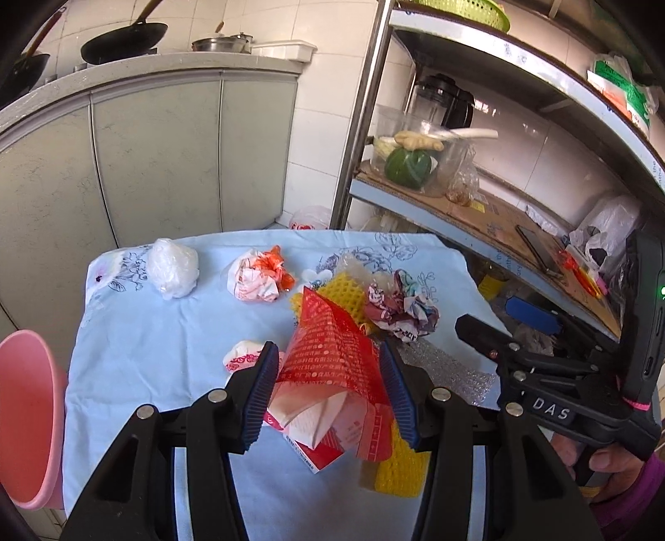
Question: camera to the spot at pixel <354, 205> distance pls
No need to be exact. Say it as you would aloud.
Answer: Ninety-nine centimetres

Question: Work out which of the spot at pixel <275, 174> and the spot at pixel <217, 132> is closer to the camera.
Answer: The spot at pixel <217, 132>

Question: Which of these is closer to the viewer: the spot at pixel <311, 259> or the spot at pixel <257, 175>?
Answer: The spot at pixel <311, 259>

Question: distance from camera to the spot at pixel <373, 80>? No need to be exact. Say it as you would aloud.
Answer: Thirty-seven centimetres

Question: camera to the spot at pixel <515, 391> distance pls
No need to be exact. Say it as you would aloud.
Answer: Nine centimetres

